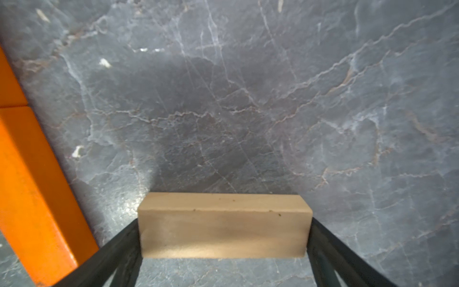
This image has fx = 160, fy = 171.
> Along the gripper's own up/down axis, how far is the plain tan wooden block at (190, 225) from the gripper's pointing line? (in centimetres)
up by 1.5
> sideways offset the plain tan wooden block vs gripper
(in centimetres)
left by 1.8
